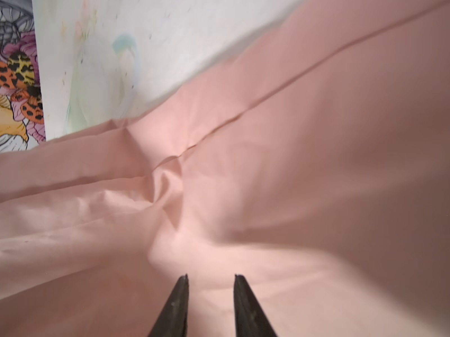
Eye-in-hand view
Query: Would the gripper have to move left or right to meet the pink garment located at column 350, row 226?
Result: right
Query: wrist cam says up or down from the gripper axis for the pink garment located at column 350, row 226?
Result: up
